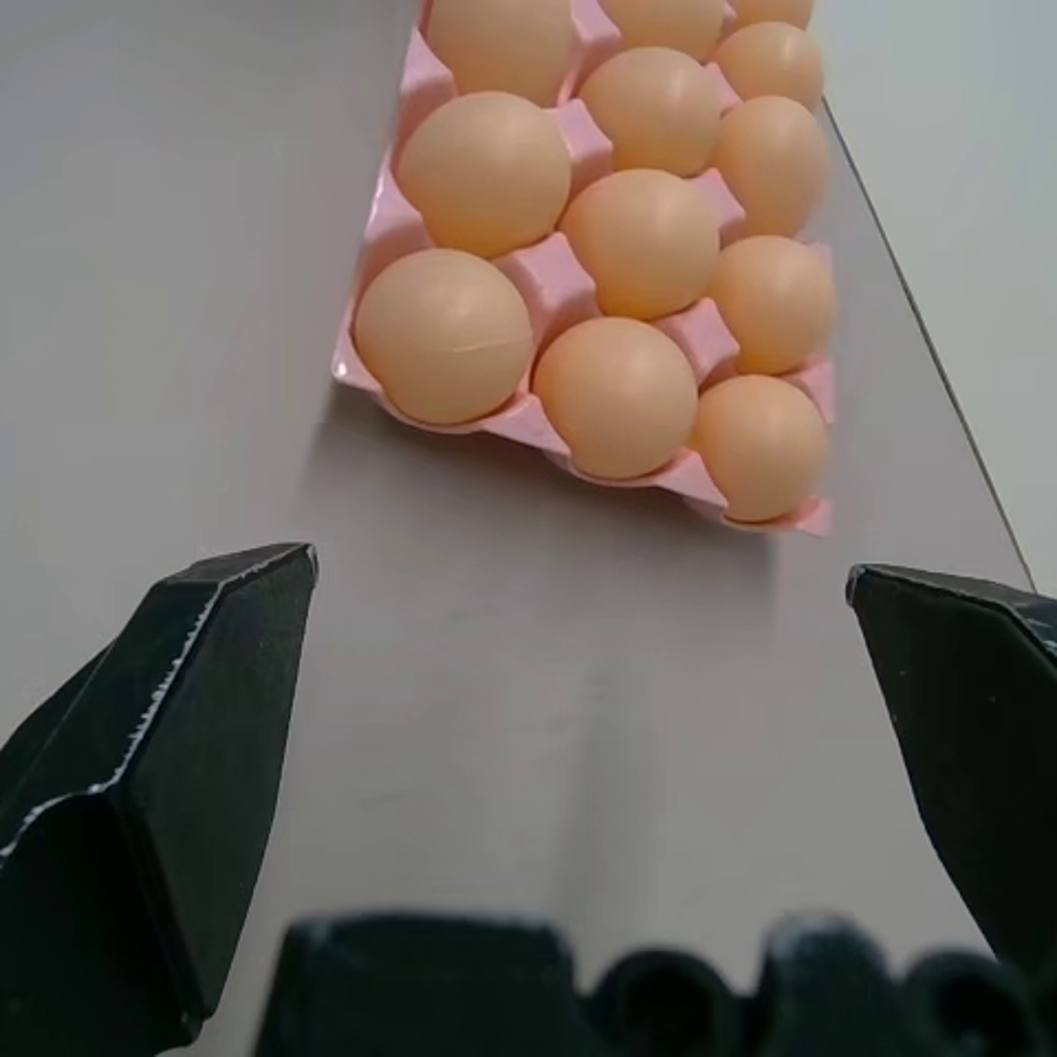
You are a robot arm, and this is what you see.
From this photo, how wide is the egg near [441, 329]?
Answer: 0.040 m
